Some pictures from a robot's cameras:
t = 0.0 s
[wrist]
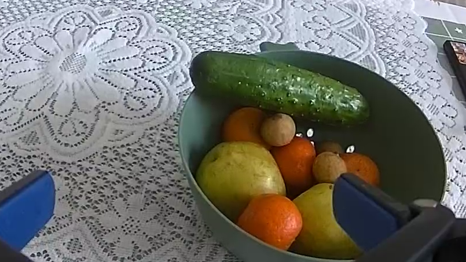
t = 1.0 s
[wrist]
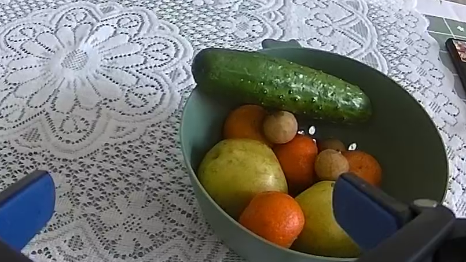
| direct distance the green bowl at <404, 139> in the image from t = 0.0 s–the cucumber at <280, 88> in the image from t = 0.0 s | 4.6 inches |
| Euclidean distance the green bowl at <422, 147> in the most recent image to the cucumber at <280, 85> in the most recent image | 5.0 inches |
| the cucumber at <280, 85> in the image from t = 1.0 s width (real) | 1.5 inches |
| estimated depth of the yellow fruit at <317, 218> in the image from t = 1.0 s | 10.5 inches |
